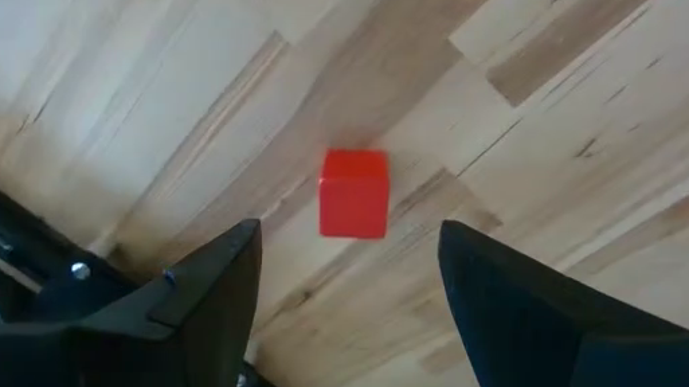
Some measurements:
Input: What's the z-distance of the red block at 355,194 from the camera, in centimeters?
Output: 18.0
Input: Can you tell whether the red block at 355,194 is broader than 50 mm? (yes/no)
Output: no
